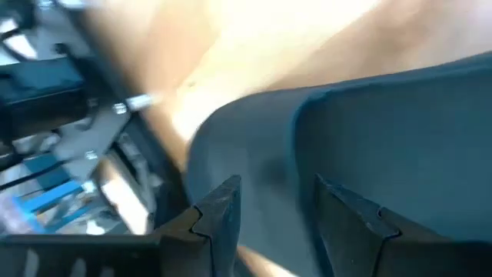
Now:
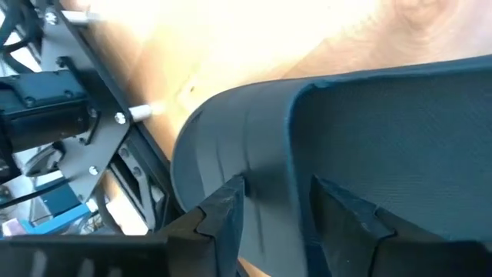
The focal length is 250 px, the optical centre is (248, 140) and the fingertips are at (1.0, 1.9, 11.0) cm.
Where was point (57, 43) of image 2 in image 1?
[53, 30]
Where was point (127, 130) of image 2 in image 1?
[126, 119]
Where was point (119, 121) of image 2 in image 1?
[118, 111]
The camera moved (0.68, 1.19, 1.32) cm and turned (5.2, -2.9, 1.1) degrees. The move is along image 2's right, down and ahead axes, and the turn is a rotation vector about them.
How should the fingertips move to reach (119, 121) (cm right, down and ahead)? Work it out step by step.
Same point in image 1: (118, 111)
Lens distortion: small
With the camera's turn undone = (118, 111) rotated by (-5.2, 2.9, -1.1) degrees = (134, 137)
Shift in y = 137 - 121 = 16 px
Pixels from centre = 137 - 140 = -3 px
Depth = (focal length · move down - pixels from centre · move ahead) / shift = (250 · 1.19 - (-3) · 1.32) / 16 = (297.5 - (-3.96)) / 16 = 301.46 / 16 = 18.8 cm
Right of the camera = (x - centre x) · depth / focal length = (119 - 248) · 18.8 / 250 = -9.7 cm
Down from the camera = (y - centre y) · depth / focal length = (121 - 140) · 18.8 / 250 = -1.4 cm
Offset = (right, down, depth) - fingertips = (-9.7, -1.4, 18.8) - (1.0, 1.9, 11.0) = (-10.7, -3.3, 7.8) cm
Between the fingers? no
